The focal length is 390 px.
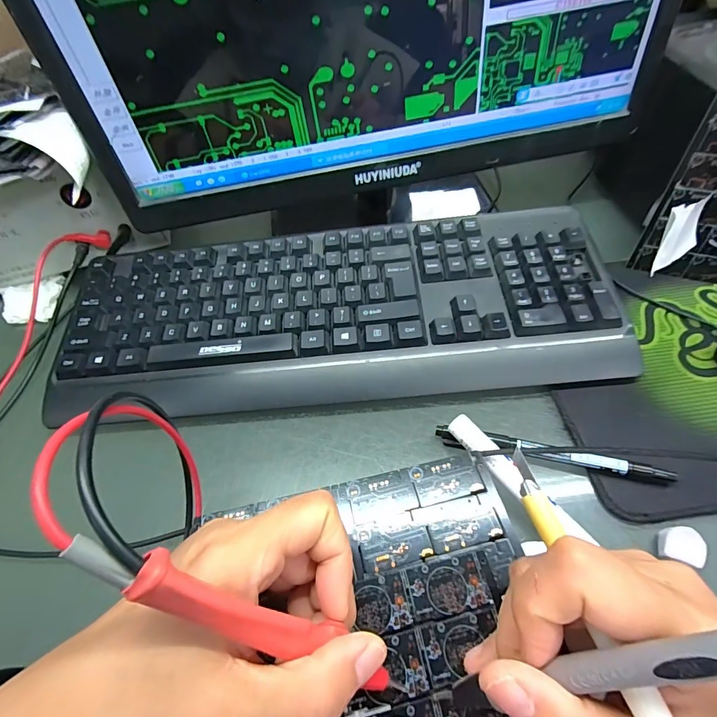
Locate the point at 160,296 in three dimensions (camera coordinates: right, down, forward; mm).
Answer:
(-165, -52, 328)

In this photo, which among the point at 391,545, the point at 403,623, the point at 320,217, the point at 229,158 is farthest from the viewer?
the point at 320,217

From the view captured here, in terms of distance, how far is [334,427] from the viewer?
0.287m

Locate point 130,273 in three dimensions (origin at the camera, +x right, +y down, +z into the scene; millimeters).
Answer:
(-200, -74, 344)

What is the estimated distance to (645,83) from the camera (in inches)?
12.36

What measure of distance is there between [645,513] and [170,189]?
0.411 meters

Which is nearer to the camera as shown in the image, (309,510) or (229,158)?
(309,510)

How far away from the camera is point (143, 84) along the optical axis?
0.895 ft

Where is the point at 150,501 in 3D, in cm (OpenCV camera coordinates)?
(-15.8, 10.9, 29.8)

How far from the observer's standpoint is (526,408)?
28.2 centimetres

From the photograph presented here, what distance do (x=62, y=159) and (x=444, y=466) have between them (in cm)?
33.6

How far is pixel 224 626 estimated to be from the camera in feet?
0.400

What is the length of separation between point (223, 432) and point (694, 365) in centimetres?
34.8

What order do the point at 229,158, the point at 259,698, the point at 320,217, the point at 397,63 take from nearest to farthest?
the point at 259,698 → the point at 397,63 → the point at 229,158 → the point at 320,217

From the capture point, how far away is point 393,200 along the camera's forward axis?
0.413m

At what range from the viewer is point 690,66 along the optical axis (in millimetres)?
299

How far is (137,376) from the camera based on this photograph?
0.301m

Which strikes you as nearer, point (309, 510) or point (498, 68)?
point (309, 510)

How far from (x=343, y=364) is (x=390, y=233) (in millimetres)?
129

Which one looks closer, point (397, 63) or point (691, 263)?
point (397, 63)

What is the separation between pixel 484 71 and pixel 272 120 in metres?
0.163

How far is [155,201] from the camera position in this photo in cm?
33.1

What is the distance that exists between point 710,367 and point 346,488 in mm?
275
